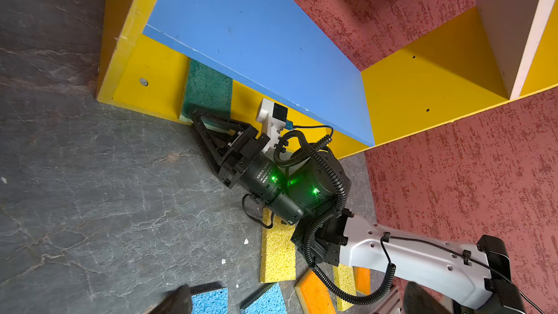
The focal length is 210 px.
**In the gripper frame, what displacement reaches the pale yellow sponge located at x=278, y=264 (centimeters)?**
3.2 centimetres left / 22.1 centimetres down / 21.6 centimetres forward

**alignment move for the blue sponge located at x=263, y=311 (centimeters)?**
5.3 centimetres left / 25.3 centimetres down

